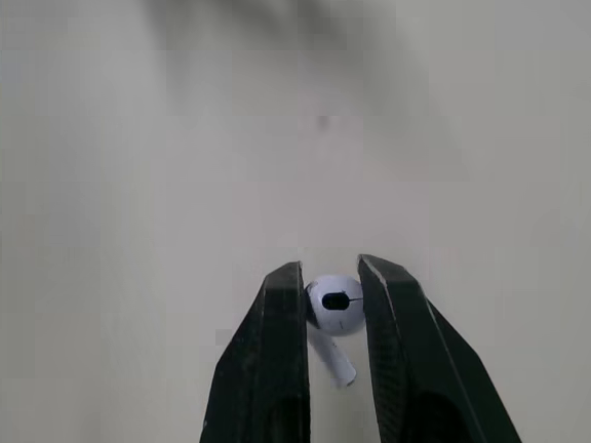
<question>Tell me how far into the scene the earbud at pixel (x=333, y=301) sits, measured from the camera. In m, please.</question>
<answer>about 0.093 m</answer>
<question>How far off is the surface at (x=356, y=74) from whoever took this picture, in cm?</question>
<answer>about 19.7 cm</answer>
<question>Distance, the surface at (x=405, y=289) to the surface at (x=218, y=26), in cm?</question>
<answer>about 17.5 cm</answer>
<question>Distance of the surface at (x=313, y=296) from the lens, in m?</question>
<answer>about 0.091 m</answer>
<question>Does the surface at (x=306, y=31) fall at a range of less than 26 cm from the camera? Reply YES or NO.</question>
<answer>YES</answer>
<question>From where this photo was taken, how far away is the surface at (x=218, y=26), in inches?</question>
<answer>about 7.8 in</answer>
